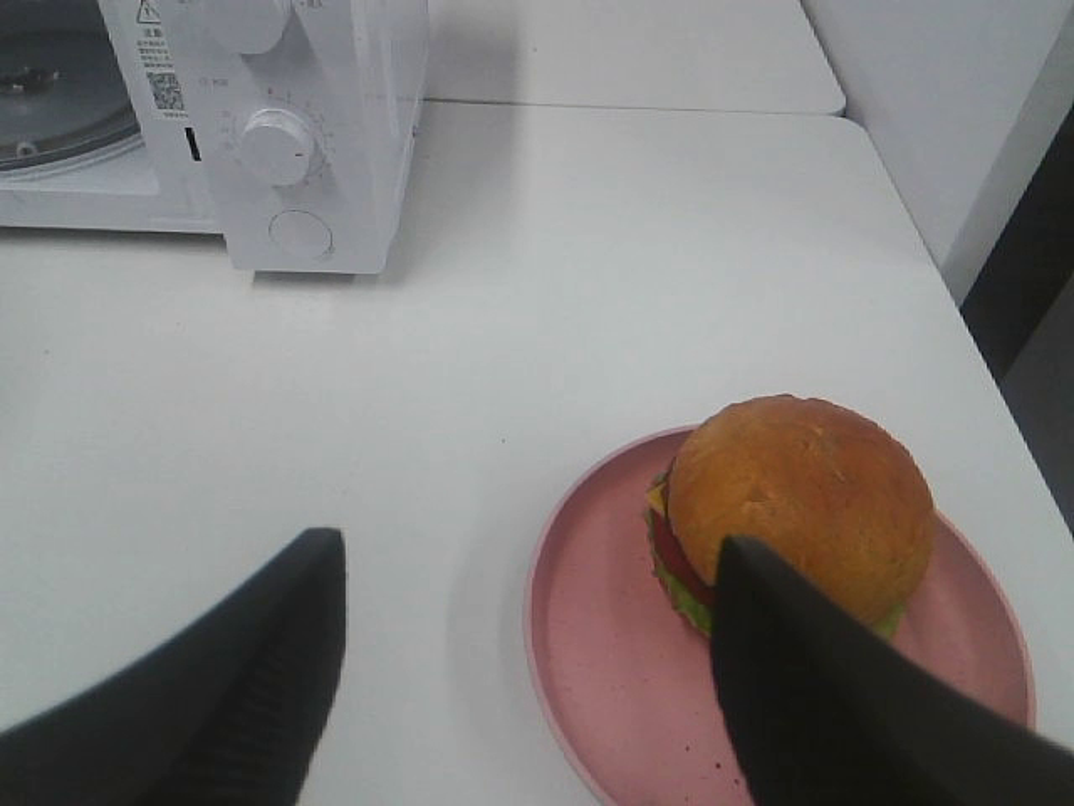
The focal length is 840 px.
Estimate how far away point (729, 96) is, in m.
0.680
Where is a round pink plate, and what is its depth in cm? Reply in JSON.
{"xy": [621, 620], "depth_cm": 35.3}
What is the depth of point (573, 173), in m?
0.603
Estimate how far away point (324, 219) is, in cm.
47.7
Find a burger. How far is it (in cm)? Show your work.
Location: (791, 504)
Edge pixels: (646, 512), (937, 520)
Apparent size = sqrt((937 - 646)^2 + (520 - 512)^2) = 291 px
Actual size: about 11.1 cm
Depth = focal length * actual size / apparent size = 840 * 11.1 / 291 = 32.0 cm
